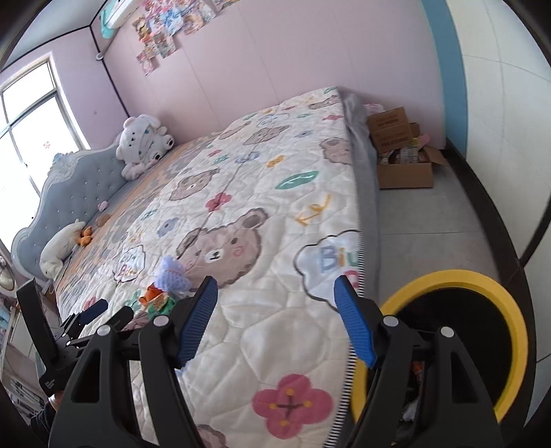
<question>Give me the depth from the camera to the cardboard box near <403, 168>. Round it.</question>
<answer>Roughly 110 centimetres.</answer>
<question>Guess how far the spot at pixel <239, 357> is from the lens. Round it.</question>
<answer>Roughly 22 centimetres.</answer>
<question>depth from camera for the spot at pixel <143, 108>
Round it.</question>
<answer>Roughly 174 centimetres.</answer>
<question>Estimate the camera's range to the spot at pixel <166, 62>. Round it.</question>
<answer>Roughly 131 centimetres.</answer>
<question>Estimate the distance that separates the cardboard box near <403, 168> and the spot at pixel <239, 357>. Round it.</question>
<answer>Roughly 130 centimetres.</answer>
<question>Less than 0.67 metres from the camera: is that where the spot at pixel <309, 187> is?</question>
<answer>Yes.</answer>
